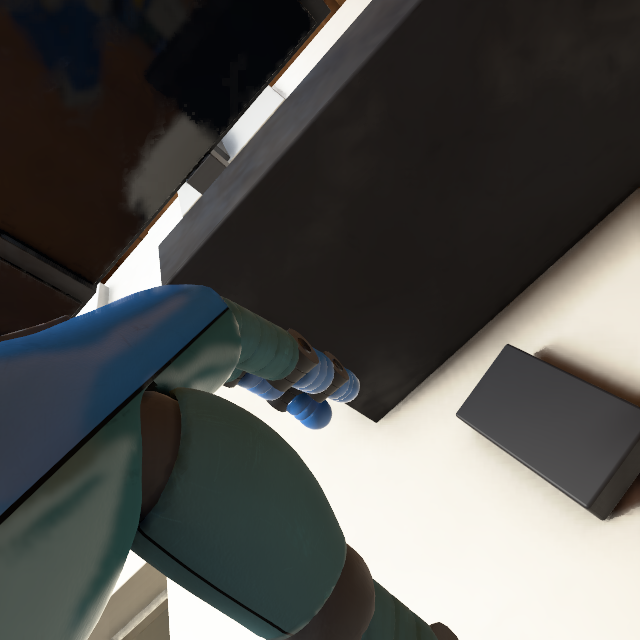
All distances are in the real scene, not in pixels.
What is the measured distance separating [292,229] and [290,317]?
0.204ft

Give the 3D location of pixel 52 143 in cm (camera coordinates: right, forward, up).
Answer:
(-31.4, 60.3, 20.7)

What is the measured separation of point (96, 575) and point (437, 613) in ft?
0.992

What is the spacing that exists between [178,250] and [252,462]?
0.818ft

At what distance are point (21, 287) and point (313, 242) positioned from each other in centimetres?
51.8

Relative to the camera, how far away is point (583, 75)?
305 mm

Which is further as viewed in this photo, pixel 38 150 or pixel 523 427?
pixel 38 150

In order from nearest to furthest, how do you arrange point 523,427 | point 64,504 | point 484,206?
point 64,504
point 523,427
point 484,206

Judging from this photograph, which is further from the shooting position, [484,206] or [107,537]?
[484,206]

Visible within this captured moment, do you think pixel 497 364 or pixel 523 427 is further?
pixel 497 364

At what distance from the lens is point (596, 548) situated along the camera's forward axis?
27.2 cm

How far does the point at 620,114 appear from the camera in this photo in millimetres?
327

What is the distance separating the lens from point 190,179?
671mm

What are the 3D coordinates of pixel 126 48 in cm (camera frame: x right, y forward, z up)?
(-21.6, 57.4, 30.3)

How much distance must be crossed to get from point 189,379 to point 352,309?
0.253 meters

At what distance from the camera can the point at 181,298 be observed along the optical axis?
0.382ft

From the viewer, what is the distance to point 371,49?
0.266 m

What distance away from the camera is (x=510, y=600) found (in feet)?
0.944

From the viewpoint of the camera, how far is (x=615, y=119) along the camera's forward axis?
1.076 ft

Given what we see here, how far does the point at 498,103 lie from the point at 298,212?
13.2 centimetres

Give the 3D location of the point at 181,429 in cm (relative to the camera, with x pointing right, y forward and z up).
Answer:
(-2.2, 8.3, -1.8)

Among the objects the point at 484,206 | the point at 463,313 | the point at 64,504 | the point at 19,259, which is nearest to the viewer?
the point at 64,504

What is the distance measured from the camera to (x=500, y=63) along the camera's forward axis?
286mm
